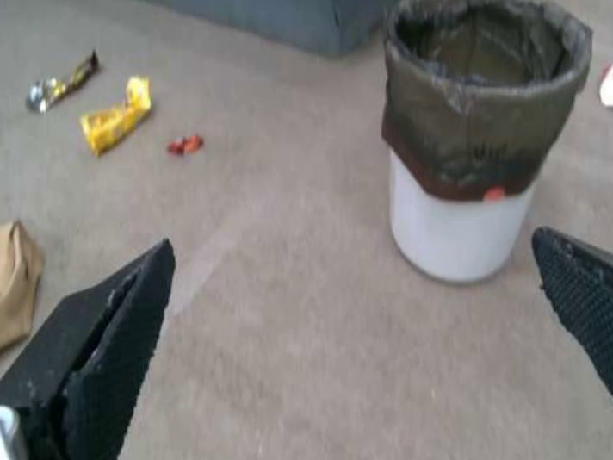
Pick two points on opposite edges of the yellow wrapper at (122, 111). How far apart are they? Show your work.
Actual size: about 16.9 cm
Edges: (87, 140), (149, 89)
Size in pixels = sqrt((149 - 87)^2 + (140 - 89)^2) = 80 px
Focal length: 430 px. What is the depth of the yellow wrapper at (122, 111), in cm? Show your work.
Distance from the camera = focal length * actual size / size in pixels = 430 * 16.9 / 80 = 90.8 cm
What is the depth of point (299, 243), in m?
0.70
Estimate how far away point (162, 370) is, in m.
0.56
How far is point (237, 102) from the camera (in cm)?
97.7
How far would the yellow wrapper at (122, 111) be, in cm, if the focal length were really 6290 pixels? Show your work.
Distance from the camera = focal length * actual size / size in pixels = 6290 * 16.9 / 80 = 1328.8 cm
